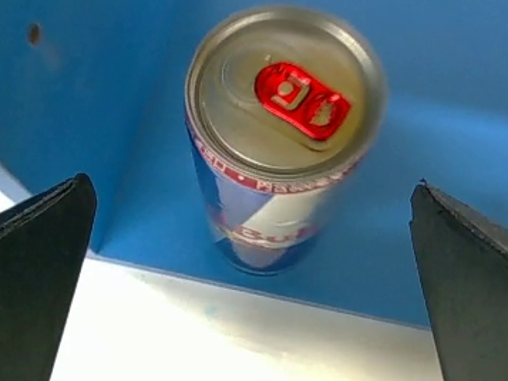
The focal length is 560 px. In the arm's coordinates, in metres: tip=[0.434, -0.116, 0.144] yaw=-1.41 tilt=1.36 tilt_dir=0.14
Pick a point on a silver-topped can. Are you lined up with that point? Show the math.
Silver-topped can: pixel (285, 83)
Where the gripper would land, going straight down: (250, 194)
Gap right in the picture ~ 0.007 m
Gap up in the picture ~ 0.022 m
Picture right, in the arm's axes = (cos(yaw), sin(yaw)) = (cos(-1.41), sin(-1.41)) = (0.160, -0.987)
Picture up, in the arm's axes = (-sin(yaw), cos(yaw)) = (0.987, 0.160)
Move = gap right * picture right + gap up * picture up = 0.007 * (0.160, -0.987) + 0.022 * (0.987, 0.160) = (0.023, -0.003) m
Goal = tip + move = (0.434, -0.116) + (0.023, -0.003) = (0.457, -0.119) m
Distance to move = sqrt(0.023**2 + (-0.003)**2) = 0.023 m
Lined up (within 0.02 m)? 0.023 >= 0.02, so no
